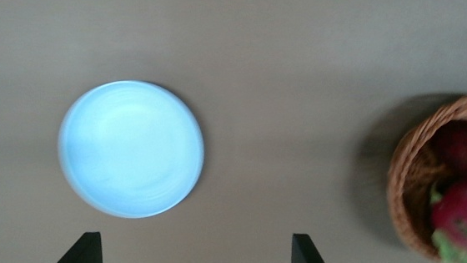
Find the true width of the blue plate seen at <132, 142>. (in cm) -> 20.3cm
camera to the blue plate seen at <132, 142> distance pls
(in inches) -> 18.5in
